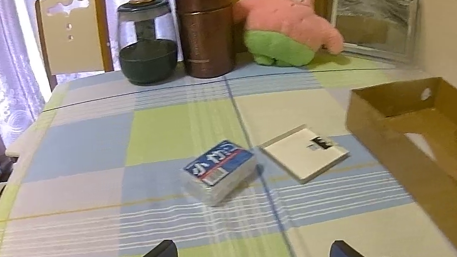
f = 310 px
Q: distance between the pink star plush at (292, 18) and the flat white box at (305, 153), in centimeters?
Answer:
It's about 28.9 centimeters.
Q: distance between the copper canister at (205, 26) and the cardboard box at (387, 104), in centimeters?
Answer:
It's about 34.7 centimeters.
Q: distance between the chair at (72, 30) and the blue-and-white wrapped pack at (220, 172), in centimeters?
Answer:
It's about 110.6 centimeters.
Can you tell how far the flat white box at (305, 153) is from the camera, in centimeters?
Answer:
It's roughly 40.6 centimeters from the lens.
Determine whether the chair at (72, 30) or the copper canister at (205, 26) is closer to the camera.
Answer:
Looks like the copper canister.
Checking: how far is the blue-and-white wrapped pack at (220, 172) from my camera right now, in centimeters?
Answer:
It's 34.5 centimeters away.
